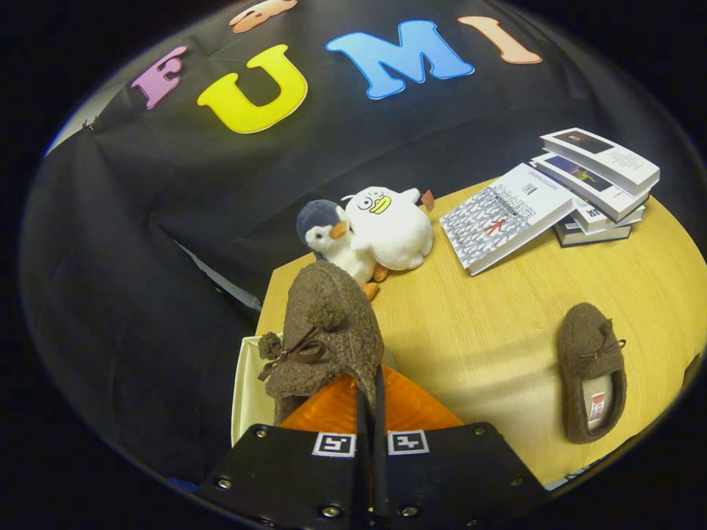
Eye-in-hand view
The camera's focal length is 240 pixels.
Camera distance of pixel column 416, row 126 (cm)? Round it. 51 cm.
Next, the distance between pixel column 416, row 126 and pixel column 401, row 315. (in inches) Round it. 21 in.
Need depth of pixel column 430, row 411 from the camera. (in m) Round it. 0.09 m.
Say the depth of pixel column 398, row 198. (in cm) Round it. 43 cm.
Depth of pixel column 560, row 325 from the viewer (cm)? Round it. 23 cm.
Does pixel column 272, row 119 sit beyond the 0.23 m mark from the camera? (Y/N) Y.
